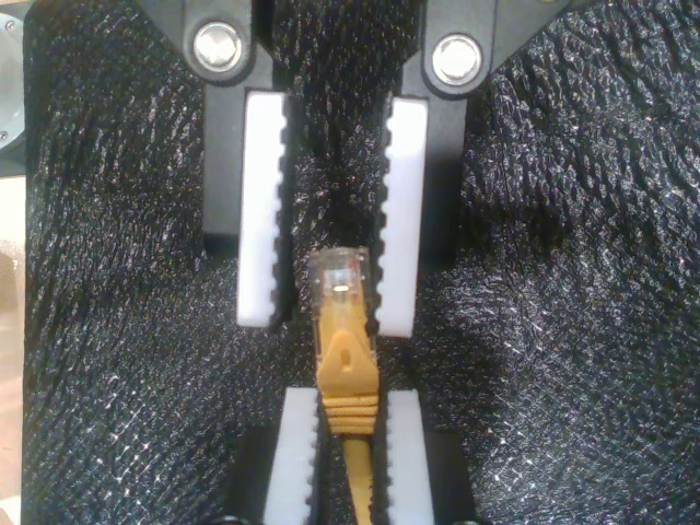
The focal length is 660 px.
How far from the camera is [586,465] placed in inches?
14.63

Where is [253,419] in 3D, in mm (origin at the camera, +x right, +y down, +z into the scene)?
(-62, 94, 396)

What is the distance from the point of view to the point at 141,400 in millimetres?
407

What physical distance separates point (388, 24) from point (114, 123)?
186 mm

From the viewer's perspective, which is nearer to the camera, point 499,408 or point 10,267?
point 499,408

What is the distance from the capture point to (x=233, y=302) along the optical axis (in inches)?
16.04

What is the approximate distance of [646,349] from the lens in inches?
14.84

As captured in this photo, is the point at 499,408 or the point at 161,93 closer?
the point at 499,408

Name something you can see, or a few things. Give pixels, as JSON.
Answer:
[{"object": "clear plug", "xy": [340, 273]}]

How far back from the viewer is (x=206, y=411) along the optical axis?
400 millimetres

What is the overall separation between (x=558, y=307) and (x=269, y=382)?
175 millimetres

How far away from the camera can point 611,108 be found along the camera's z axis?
39.2 centimetres

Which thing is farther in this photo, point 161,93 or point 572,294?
point 161,93

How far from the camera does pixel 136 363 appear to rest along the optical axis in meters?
0.41

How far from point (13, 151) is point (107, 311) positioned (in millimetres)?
133

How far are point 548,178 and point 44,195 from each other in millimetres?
318

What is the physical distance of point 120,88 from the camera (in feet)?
1.42

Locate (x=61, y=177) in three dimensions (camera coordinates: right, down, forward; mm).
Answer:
(-192, -53, 434)
